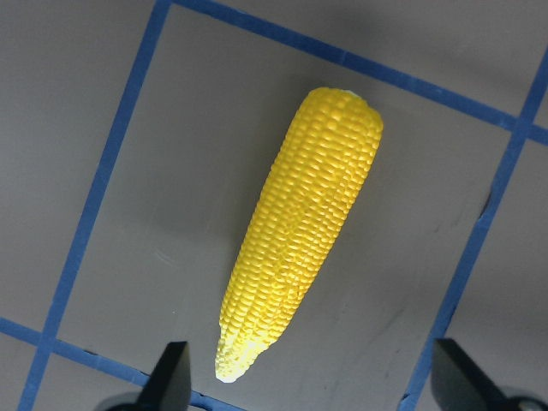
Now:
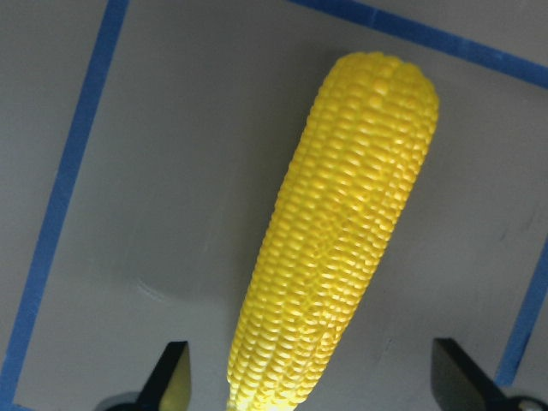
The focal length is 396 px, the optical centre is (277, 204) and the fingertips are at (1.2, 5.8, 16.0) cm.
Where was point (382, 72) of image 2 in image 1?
[338, 104]
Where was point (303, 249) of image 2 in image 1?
[276, 227]
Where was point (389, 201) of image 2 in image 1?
[339, 196]
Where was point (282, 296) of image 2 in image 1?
[260, 261]
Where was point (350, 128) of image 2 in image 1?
[313, 143]
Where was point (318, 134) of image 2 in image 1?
[292, 145]
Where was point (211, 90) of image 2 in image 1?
[217, 107]
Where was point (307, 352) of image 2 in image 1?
[277, 302]
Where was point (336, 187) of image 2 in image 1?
[301, 184]
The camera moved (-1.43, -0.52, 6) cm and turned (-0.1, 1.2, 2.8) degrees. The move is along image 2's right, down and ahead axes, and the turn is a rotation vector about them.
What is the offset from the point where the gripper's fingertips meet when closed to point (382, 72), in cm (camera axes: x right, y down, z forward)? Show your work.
In image 1: (338, 104)
Lens distortion: small
Without the rotation = (338, 104) rotated by (0.1, -1.2, -2.8) degrees = (325, 101)
Parallax in x = 325 - 382 = -57 px
Pixels from centre = 325 - 277 = 48 px
Depth = (focal length * move right - pixels from centre * move ahead) / parallax = (396 * (-1.43) - 48 * 6) / (-57) = (-566.28 - 288) / (-57) = -854.28 / (-57) = 15.0 cm
Right of the camera = (x - centre x) * depth / focal length = (382 - 277) * 15.0 / 396 = 4.0 cm
Down from the camera = (y - centre y) * depth / focal length = (72 - 204) * 15.0 / 396 = -5.0 cm
Offset = (right, down, depth) - fingertips = (4.0, -5.0, 15.0) - (1.2, 5.8, 16.0) = (2.8, -10.8, -1.0) cm
If I closed now, would that point be between the fingertips? no
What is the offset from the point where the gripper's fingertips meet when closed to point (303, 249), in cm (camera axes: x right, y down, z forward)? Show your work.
In image 1: (276, 227)
Lens distortion: small
Without the rotation = (276, 227) rotated by (0.1, -1.2, -2.8) degrees = (269, 227)
Parallax in x = 269 - 303 = -34 px
Pixels from centre = 269 - 277 = -8 px
Depth = (focal length * move right - pixels from centre * move ahead) / parallax = (396 * (-1.43) - (-8) * 6) / (-34) = (-566.28 - (-48)) / (-34) = -518.28 / (-34) = 15.2 cm
Right of the camera = (x - centre x) * depth / focal length = (303 - 277) * 15.2 / 396 = 1.0 cm
Down from the camera = (y - centre y) * depth / focal length = (249 - 204) * 15.2 / 396 = 1.7 cm
Offset = (right, down, depth) - fingertips = (1.0, 1.7, 15.2) - (1.2, 5.8, 16.0) = (-0.2, -4.1, -0.8) cm
If I closed now, would that point be between the fingertips? no
